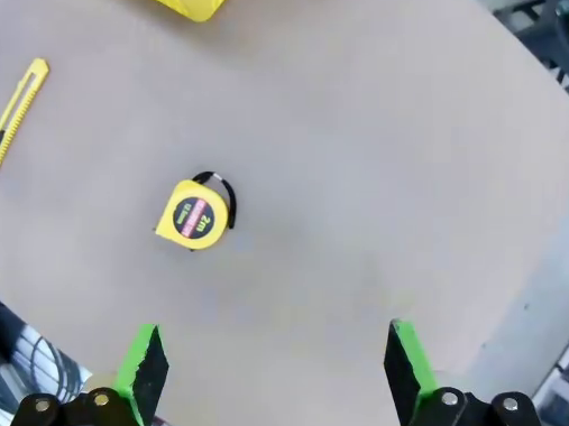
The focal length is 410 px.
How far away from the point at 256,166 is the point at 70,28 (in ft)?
0.82

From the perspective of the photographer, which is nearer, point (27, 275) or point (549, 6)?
point (27, 275)

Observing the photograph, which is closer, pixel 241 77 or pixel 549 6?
pixel 241 77

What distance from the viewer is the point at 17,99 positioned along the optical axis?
354mm

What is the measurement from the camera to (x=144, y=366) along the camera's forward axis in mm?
111

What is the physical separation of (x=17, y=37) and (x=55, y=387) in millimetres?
507

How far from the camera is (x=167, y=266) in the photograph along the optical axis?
1.274 ft

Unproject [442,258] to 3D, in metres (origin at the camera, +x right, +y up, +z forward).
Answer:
(0.169, -0.049, 0.413)

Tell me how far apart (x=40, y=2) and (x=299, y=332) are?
457 mm

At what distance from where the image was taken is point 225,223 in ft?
1.21

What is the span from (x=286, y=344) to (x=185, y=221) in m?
0.16

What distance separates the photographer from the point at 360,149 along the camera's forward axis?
395mm

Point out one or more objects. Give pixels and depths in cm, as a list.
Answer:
- utility knife (9, 118): 35.4 cm
- tape measure (196, 215): 36.5 cm

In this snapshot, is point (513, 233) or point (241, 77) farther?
point (513, 233)

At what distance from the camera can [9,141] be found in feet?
1.18

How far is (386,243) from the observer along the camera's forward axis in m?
0.41

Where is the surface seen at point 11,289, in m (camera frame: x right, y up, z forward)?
(-0.300, -0.086, 0.375)

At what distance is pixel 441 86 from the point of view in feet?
1.30
